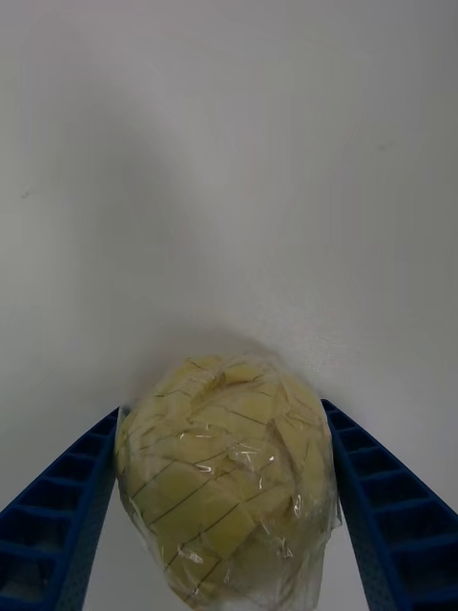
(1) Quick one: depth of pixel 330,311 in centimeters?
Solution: About 14.6cm
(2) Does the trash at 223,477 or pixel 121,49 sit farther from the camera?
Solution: Pixel 121,49
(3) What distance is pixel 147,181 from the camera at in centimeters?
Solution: About 15.0cm
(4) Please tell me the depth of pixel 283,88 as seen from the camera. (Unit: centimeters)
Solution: About 15.3cm
